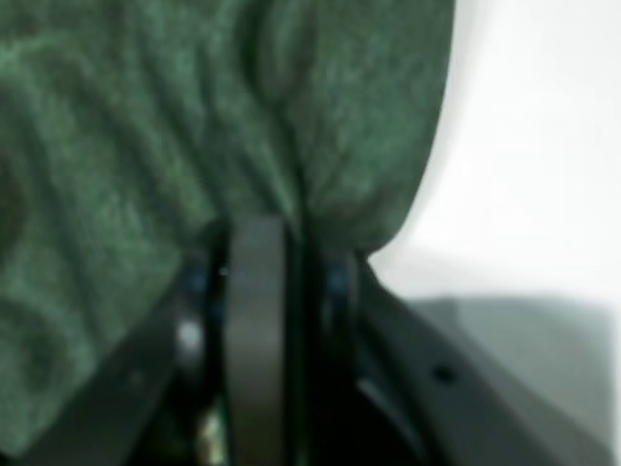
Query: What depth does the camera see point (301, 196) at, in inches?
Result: That's 4.9 inches.
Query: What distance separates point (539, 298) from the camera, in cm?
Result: Point (539, 298) sits about 11.2 centimeters away.
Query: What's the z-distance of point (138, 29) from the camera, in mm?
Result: Looks like 142 millimeters.
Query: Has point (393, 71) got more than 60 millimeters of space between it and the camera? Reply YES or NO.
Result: YES
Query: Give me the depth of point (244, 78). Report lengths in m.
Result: 0.129 meters.
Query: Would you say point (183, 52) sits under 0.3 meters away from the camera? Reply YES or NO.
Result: YES
